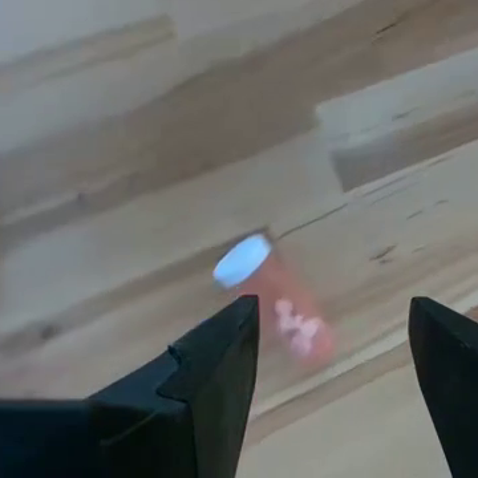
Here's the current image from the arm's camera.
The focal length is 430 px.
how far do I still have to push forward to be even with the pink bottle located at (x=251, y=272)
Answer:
3.8 inches.
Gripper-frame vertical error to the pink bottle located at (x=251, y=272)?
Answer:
Down: 1.2 inches.
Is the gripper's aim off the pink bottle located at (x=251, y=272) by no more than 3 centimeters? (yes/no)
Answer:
No.
